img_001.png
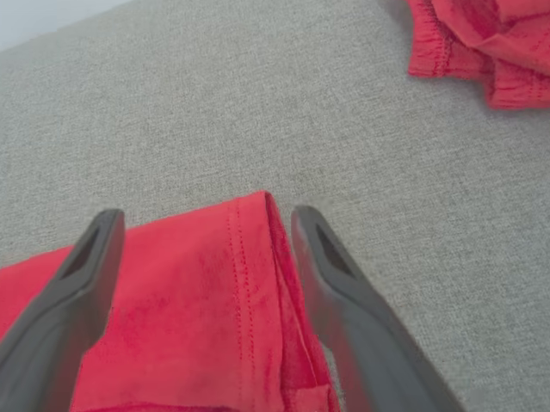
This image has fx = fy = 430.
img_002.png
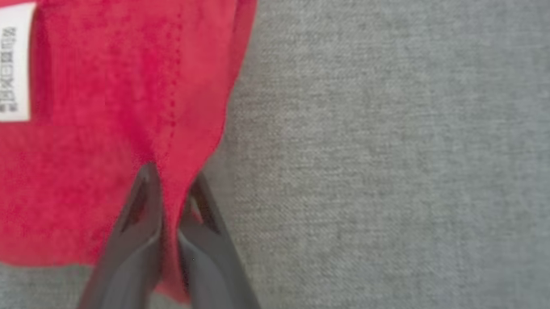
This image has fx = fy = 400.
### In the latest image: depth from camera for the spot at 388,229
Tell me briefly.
Somewhere near 114 mm.

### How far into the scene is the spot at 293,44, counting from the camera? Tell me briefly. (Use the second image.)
Its depth is about 115 mm.

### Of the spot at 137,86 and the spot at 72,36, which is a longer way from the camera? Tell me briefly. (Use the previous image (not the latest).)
Probably the spot at 72,36.

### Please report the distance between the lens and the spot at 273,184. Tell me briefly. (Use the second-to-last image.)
About 221 mm from the camera.

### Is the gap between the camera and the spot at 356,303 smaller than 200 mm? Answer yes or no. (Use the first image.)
Yes

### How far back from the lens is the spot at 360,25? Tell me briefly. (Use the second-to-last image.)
Somewhere near 278 mm.

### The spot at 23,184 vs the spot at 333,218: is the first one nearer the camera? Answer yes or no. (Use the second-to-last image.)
No

